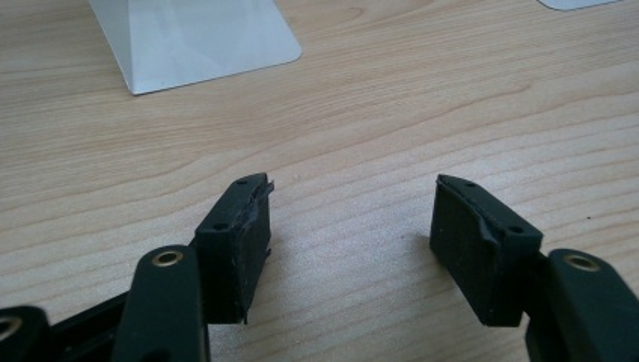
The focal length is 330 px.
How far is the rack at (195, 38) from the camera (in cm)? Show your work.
Actual span ≈ 9.9 cm
Edge pixels: (110, 47), (300, 47)
Span in the image = 300 - 110 = 190 px
Depth = focal length * actual span / span in the image = 330 * 9.9 / 190 = 17.2 cm
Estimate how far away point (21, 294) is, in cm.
9.8
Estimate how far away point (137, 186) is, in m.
0.121
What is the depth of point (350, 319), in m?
0.094
